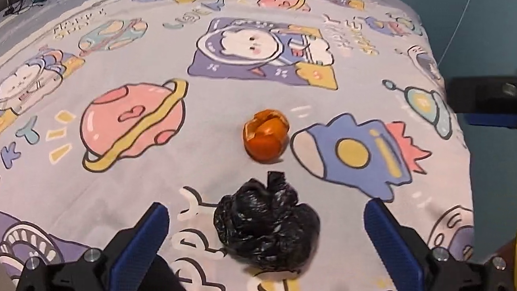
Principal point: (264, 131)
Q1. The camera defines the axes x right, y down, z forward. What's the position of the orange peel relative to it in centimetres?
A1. (0.0, 0.7, 25.4)

